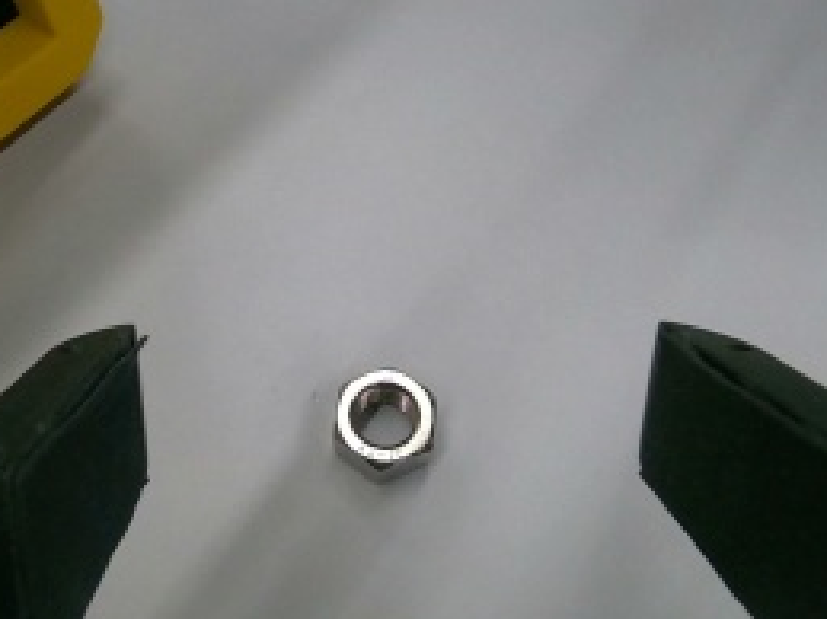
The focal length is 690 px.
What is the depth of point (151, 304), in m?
0.17
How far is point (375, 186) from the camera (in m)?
0.18
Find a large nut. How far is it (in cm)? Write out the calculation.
Position in the image: (384, 387)
Endpoints: (386, 371), (386, 477)
Apparent span = 477 - 371 = 106 px
Real span ≈ 2.2 cm
Depth = focal length * real span / apparent span = 690 * 2.2 / 106 = 14.3 cm
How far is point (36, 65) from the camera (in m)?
0.18
